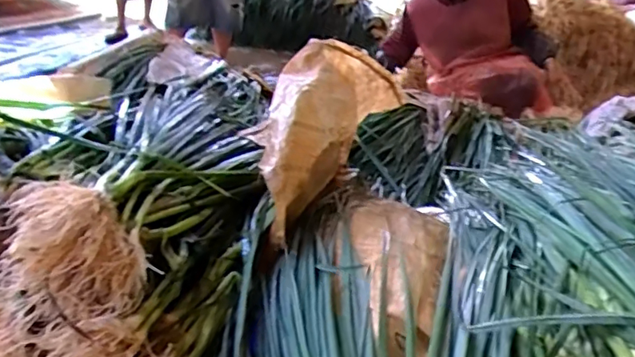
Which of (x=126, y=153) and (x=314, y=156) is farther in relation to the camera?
(x=314, y=156)

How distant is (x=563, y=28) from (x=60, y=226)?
260.6cm

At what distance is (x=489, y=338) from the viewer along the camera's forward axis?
22.61 inches

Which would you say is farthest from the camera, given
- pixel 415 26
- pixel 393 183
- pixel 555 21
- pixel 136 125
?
pixel 555 21

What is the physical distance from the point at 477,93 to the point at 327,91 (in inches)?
41.29

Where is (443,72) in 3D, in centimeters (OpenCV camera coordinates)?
(48.9, -41.1, 208.5)

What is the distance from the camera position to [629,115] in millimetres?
1537

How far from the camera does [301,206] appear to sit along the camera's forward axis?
0.826 metres

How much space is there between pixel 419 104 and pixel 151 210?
115.7 centimetres

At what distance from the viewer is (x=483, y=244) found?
75.7 centimetres

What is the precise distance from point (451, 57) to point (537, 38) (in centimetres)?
39.3

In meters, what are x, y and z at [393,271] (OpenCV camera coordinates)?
(0.096, 0.117, 0.676)

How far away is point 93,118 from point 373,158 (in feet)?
2.399

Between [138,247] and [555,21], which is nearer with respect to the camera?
[138,247]

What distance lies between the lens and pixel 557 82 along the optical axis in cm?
203.6

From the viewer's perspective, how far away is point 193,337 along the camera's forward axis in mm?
621

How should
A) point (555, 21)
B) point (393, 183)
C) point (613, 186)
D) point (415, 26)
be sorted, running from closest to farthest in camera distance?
point (613, 186)
point (393, 183)
point (415, 26)
point (555, 21)

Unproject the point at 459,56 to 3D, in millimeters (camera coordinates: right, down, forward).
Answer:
(552, -474, 2090)

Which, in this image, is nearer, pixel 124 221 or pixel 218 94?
pixel 124 221

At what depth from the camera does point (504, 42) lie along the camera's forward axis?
2.122 meters

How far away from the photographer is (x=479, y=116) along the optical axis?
5.414ft

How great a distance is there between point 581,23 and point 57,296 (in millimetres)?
2673

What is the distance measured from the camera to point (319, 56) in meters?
1.032
